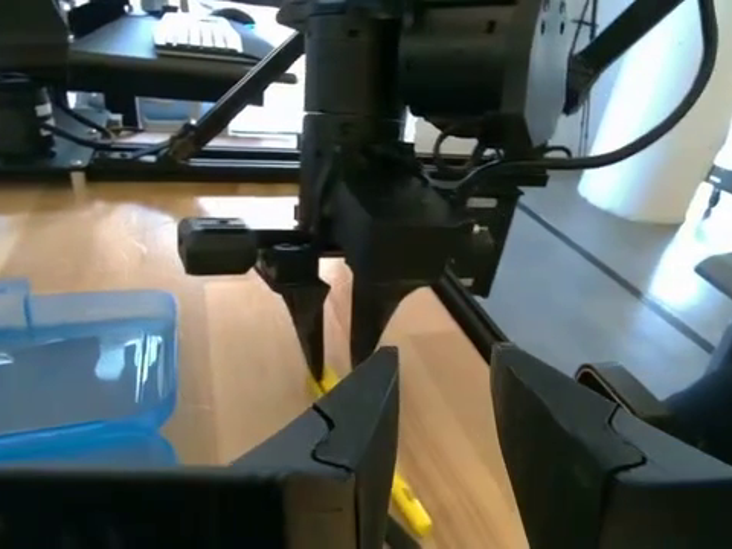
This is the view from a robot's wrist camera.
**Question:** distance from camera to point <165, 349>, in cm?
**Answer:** 32 centimeters

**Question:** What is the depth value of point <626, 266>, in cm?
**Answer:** 221 centimeters

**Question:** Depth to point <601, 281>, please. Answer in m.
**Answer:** 2.04 meters

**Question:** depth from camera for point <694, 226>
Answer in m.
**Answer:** 2.77 meters

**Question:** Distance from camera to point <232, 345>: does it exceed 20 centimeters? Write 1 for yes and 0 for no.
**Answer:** 1

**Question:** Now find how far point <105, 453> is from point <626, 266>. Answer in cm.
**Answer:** 238 centimeters

